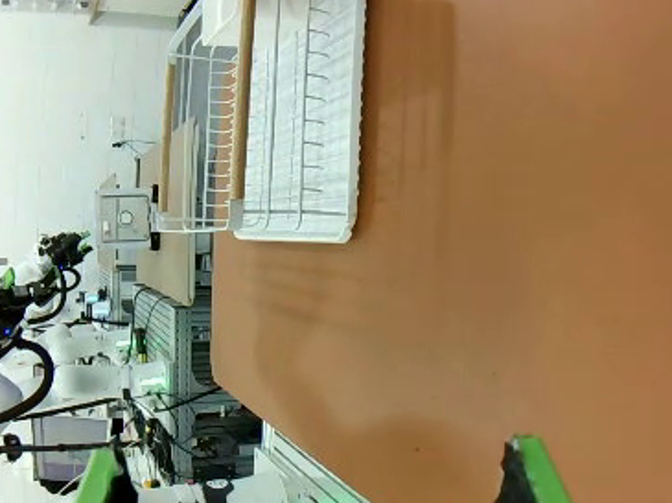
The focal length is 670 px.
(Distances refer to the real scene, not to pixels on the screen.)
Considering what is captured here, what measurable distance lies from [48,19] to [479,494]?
222.46 inches

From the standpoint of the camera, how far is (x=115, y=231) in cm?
255.2

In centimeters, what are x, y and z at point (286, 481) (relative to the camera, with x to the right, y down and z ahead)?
(-8.5, 39.5, 110.0)

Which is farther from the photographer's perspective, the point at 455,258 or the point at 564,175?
the point at 455,258

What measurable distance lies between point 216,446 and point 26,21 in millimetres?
4325

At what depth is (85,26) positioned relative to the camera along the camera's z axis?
521.3 centimetres

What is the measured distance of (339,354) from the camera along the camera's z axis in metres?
0.746

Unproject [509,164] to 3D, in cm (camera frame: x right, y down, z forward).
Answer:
(13.1, -6.7, 49.3)

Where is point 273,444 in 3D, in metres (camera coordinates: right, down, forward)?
(-0.112, 0.344, 1.153)

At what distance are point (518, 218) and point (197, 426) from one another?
1.928m

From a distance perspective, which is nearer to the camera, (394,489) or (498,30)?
(498,30)

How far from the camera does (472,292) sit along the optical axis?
0.529 m

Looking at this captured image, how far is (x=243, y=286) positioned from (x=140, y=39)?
16.426 ft

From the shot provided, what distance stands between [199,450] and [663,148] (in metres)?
2.093

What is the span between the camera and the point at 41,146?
509.2cm

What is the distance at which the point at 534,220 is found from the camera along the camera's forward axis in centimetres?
46.4

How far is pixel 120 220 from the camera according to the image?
255.9 centimetres

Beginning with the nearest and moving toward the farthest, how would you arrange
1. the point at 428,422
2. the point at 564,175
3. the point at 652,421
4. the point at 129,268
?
the point at 652,421, the point at 564,175, the point at 428,422, the point at 129,268

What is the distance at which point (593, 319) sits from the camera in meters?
0.409

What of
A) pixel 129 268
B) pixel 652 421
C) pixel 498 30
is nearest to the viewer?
pixel 652 421

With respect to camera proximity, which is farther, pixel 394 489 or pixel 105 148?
pixel 105 148

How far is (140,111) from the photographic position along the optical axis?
5.464 m

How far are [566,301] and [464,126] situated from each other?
184mm
